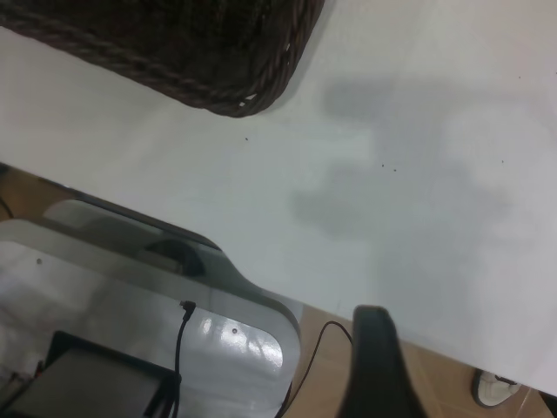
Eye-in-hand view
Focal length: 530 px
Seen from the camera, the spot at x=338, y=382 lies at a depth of 1.365 m.
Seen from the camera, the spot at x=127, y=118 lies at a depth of 0.417 m.
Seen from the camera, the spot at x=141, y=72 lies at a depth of 0.309 m.
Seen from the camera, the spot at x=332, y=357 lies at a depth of 1.348 m.
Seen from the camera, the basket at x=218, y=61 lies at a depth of 0.346 m.
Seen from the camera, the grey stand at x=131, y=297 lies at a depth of 0.777 m.
